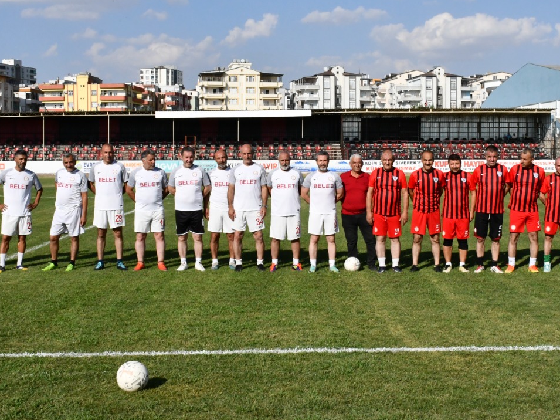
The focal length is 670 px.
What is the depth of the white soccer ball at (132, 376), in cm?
531.2
